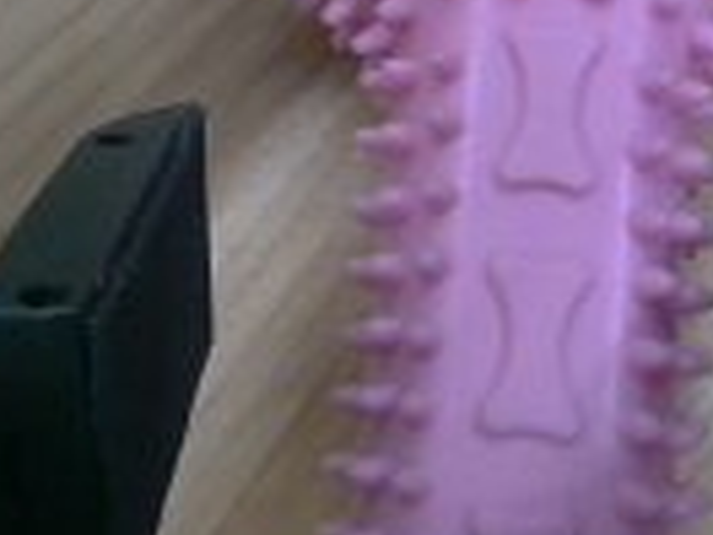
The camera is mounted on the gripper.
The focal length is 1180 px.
Operator: How much greater is the camera distance to the spot at pixel x=267, y=94 than to the spot at pixel x=586, y=126?
Robot: About 4.2 cm.
Operator: please estimate depth for the spot at pixel x=586, y=337
Robot: About 8.6 cm.
Operator: Depth estimate for the spot at pixel x=56, y=235, please.
Robot: About 7.9 cm.
Operator: How far away does the spot at pixel x=424, y=24 sit from the point where this was shot?
Robot: About 9.2 cm.
Operator: i need the depth for the spot at pixel x=510, y=126
Robot: About 8.9 cm.
Operator: What's the distance to the spot at pixel x=132, y=143 from the camera position?
Robot: About 9.3 cm.
Operator: how far is it the spot at pixel x=267, y=94 to the spot at pixel x=586, y=126
Robot: About 5.1 cm.
